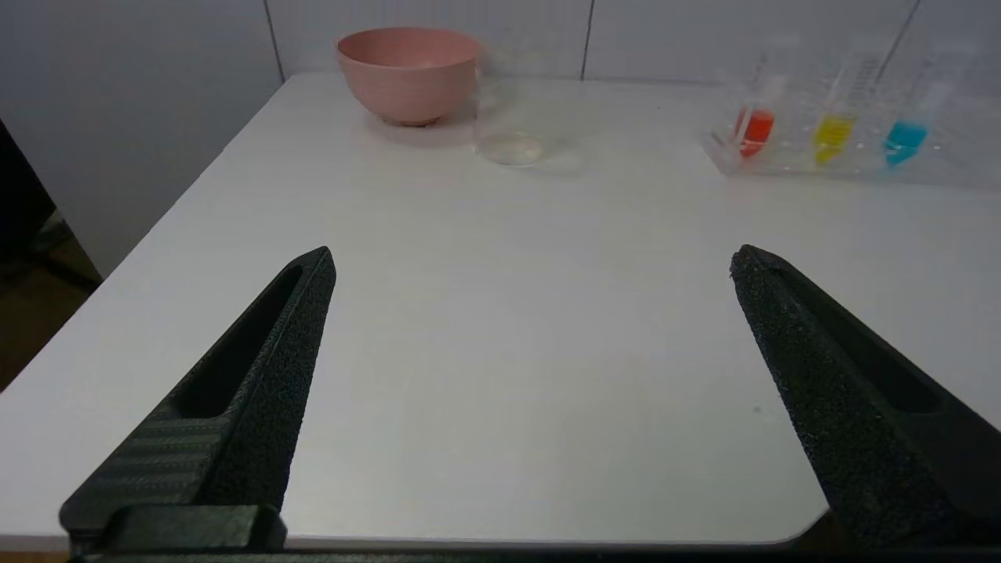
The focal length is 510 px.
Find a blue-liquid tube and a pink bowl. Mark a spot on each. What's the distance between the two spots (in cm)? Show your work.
Blue-liquid tube: pixel (909, 123), depth ≈ 46.4 cm
Pink bowl: pixel (387, 71), depth ≈ 47.2 cm
Difference across the image ≈ 48.8 cm
Depth difference = 47.2 - 46.4 = 0.8 cm
Straight-line distance = sqrt(difference across the image^2 + depth difference^2) = sqrt(48.8^2 + 0.8^2) = 48.8 cm
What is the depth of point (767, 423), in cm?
28.0
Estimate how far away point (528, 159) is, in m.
0.492
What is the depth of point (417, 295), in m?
0.349
